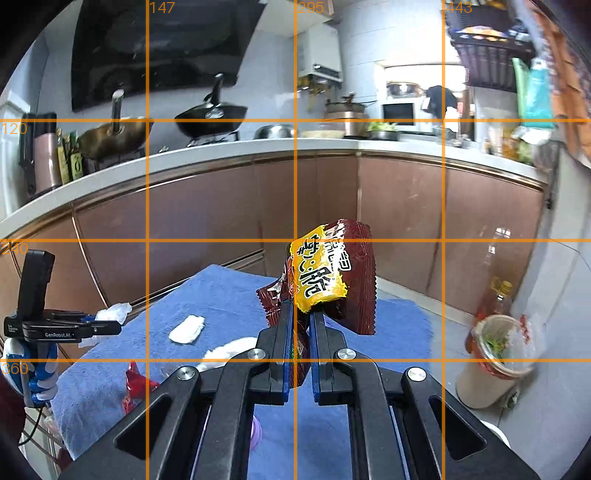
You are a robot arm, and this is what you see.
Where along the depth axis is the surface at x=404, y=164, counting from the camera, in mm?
882 mm
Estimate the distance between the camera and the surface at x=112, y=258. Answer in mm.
457 mm
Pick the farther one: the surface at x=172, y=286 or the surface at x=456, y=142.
The surface at x=456, y=142
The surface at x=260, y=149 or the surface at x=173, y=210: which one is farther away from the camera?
The surface at x=260, y=149
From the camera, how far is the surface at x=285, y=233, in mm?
866 mm
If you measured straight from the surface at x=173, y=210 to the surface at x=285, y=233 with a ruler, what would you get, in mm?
430 mm
